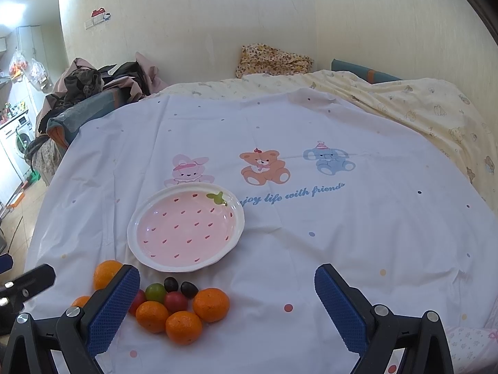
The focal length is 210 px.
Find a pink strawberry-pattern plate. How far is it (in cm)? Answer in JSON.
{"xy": [188, 224], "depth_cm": 37.1}
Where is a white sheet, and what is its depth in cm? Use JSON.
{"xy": [370, 248], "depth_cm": 27.2}
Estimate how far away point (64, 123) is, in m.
0.43
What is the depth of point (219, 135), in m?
0.58
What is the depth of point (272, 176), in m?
0.43
